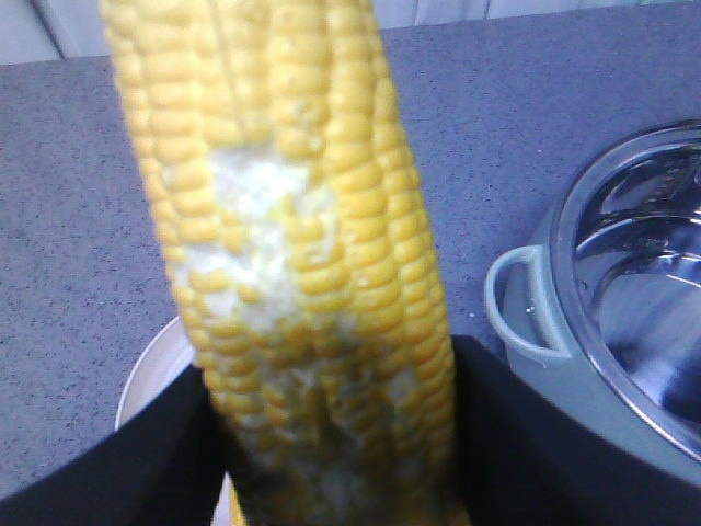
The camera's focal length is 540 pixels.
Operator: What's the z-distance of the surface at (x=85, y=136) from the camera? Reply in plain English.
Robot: Looking through the camera, the surface at (x=85, y=136) is about 55.8cm away.
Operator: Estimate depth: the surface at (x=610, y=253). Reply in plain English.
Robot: Judging by eye, the surface at (x=610, y=253) is 41.6cm from the camera.
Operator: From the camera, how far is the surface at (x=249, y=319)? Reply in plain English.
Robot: The distance from the camera to the surface at (x=249, y=319) is 9.5cm.
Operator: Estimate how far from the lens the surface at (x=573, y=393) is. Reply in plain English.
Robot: The estimated depth of the surface at (x=573, y=393) from the camera is 31.5cm.
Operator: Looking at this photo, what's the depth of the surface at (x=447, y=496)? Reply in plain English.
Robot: The image puts the surface at (x=447, y=496) at a depth of 10.5cm.
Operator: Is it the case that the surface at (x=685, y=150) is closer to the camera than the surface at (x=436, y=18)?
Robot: Yes
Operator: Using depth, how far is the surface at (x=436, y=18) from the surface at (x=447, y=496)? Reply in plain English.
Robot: Between the surface at (x=436, y=18) and the surface at (x=447, y=496), the distance is 61.0cm.
